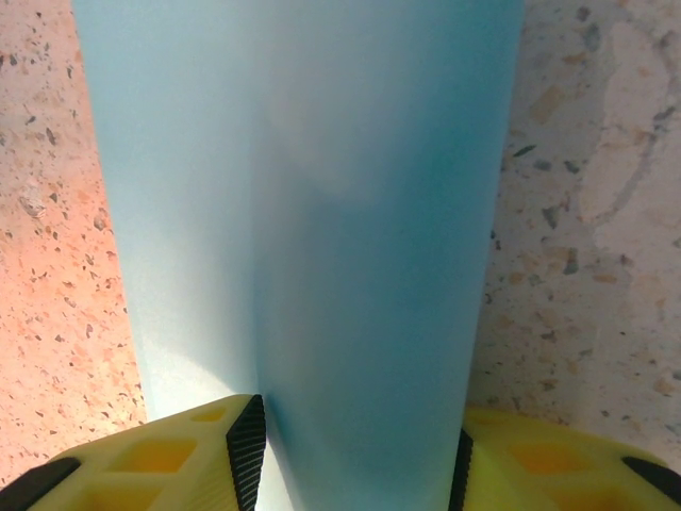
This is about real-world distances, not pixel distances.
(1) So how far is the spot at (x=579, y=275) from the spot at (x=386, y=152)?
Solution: Approx. 3.9 cm.
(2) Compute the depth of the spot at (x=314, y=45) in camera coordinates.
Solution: Approx. 6.5 cm.
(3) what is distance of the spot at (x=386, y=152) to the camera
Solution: Approx. 6.5 cm.
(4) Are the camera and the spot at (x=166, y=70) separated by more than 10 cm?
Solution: No.
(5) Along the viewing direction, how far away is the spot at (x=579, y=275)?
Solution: Approx. 7.0 cm.
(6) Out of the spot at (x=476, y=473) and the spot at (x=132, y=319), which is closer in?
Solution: The spot at (x=476, y=473).
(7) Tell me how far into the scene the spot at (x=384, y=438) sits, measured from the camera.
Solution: Approx. 8.0 cm.
